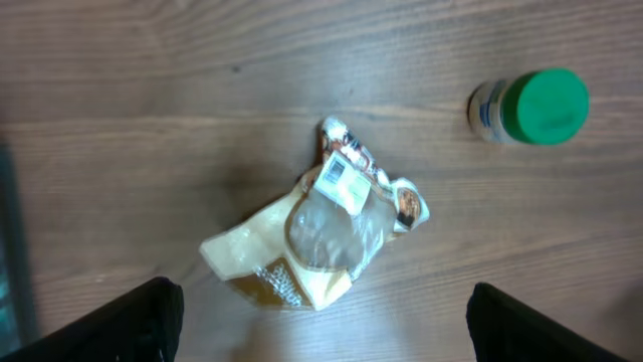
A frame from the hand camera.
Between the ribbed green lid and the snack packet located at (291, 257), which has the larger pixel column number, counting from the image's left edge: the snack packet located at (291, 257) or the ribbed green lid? The ribbed green lid.
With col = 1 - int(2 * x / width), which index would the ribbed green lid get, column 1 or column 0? Column 0.
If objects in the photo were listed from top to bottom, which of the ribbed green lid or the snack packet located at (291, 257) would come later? The snack packet.
